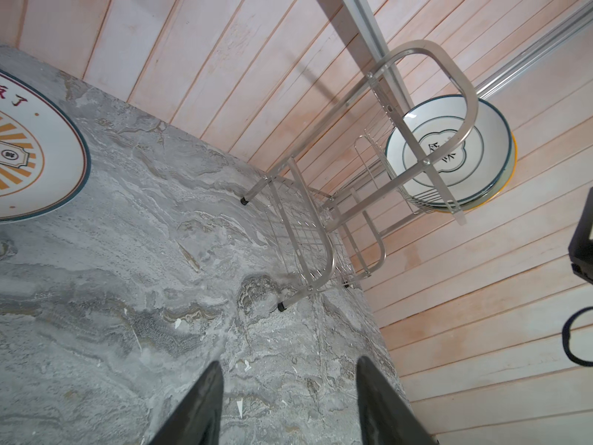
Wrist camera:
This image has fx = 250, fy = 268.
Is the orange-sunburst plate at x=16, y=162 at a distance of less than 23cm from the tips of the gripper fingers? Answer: Nope
